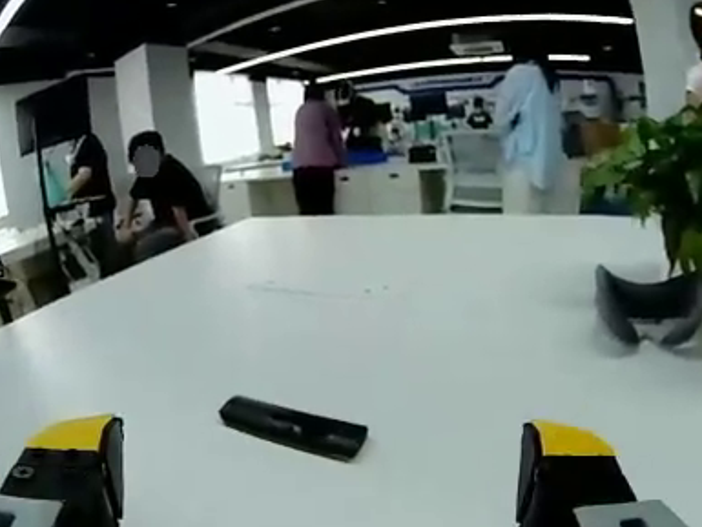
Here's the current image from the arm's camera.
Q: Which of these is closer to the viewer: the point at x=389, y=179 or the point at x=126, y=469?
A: The point at x=126, y=469.
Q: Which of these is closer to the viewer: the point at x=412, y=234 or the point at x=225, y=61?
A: The point at x=412, y=234.
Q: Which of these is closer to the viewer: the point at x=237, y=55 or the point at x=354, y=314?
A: The point at x=354, y=314.
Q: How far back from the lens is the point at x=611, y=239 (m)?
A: 0.756 metres.
